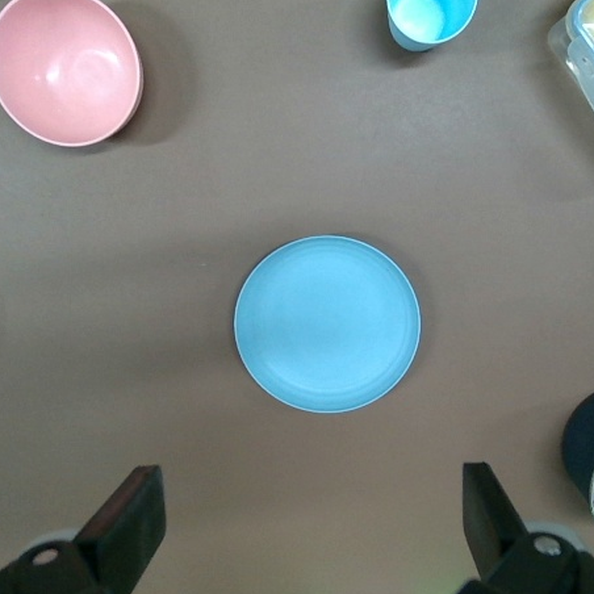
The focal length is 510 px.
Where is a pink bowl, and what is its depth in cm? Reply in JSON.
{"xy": [63, 65], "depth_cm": 49.6}
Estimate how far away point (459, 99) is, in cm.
52.0
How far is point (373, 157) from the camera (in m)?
0.532
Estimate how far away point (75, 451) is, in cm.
60.1
